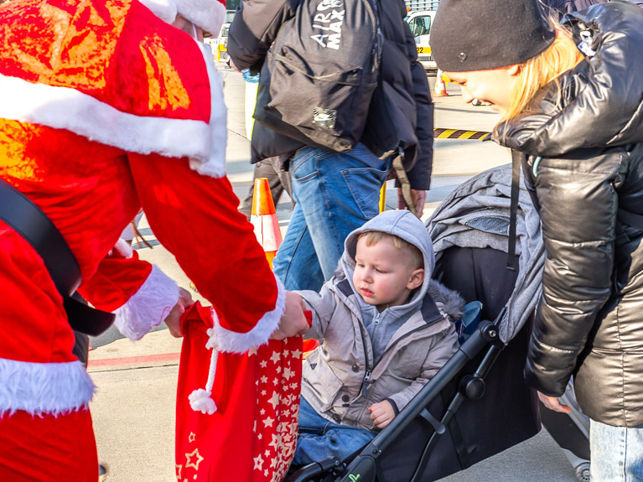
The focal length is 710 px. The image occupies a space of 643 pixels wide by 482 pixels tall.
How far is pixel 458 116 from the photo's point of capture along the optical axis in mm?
13746

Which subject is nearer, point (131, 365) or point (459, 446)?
point (459, 446)

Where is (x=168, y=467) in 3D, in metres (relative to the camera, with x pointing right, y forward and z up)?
(-0.64, 2.95, -0.94)

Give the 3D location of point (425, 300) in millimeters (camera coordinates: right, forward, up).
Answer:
(370, 2540, -212)

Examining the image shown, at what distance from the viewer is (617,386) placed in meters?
1.95

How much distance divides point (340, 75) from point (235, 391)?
1.21 meters

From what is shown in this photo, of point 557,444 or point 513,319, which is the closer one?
point 513,319

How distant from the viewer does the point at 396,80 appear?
2875 mm

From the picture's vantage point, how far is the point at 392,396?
2.39 m

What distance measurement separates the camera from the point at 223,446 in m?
2.00

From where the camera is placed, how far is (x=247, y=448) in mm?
2024

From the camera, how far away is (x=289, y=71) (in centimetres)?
266

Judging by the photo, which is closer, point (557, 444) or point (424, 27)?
point (557, 444)

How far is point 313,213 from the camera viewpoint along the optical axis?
2.90 meters

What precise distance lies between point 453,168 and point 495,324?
6.53 meters

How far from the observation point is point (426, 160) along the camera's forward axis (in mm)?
3218

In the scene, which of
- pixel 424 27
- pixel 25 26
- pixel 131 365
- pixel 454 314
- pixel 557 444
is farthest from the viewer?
pixel 424 27

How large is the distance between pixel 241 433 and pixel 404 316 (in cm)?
78

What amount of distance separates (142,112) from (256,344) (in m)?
0.71

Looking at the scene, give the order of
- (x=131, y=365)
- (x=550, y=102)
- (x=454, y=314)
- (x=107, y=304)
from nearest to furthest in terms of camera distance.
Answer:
(x=550, y=102) → (x=107, y=304) → (x=454, y=314) → (x=131, y=365)

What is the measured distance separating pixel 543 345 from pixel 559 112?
68cm

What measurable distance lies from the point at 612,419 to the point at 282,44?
67.9 inches

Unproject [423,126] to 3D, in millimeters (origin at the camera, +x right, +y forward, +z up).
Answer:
(460, 3203, 516)
